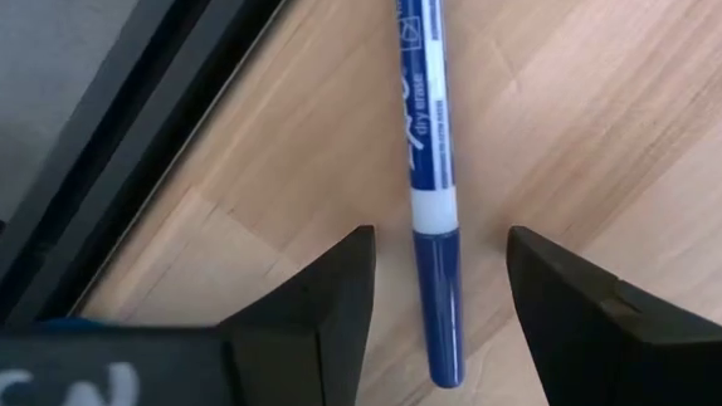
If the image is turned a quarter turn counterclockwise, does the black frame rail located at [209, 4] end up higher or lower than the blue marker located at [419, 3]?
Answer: lower
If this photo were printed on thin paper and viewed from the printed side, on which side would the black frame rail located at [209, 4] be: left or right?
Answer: left
